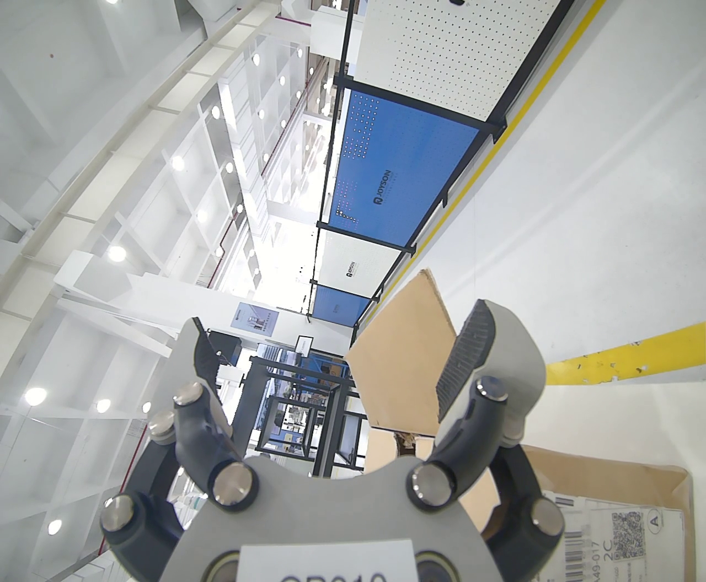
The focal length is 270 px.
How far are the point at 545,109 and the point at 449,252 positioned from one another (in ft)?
3.630

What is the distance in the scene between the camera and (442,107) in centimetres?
179.4

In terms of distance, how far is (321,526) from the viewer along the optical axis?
52 mm

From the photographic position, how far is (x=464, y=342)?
0.093 meters

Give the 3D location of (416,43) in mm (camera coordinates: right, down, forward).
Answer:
(409, -1485, 1492)

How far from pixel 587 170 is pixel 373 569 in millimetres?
1475

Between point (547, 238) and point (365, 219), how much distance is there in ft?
6.411

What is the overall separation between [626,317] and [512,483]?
40.40 inches

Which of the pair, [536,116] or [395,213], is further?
[395,213]

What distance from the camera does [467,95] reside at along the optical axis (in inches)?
66.61

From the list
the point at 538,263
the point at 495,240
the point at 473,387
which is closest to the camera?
the point at 473,387

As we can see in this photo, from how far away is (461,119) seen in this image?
5.990ft

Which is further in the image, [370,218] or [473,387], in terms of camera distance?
[370,218]

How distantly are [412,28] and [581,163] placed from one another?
1.217m

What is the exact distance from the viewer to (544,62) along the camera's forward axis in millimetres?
1423

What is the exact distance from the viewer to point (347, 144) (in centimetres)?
216.3

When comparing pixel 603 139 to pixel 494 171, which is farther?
pixel 494 171

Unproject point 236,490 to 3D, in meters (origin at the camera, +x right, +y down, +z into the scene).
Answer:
(-0.023, 0.041, 0.054)

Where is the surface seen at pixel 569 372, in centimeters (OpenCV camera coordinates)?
(70.5, 25.7, 82.1)

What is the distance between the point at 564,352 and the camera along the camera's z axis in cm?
92.6

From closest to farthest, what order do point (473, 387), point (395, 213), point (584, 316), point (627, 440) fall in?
1. point (473, 387)
2. point (627, 440)
3. point (584, 316)
4. point (395, 213)

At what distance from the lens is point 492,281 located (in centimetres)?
150.7

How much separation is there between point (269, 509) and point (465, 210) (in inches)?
92.94
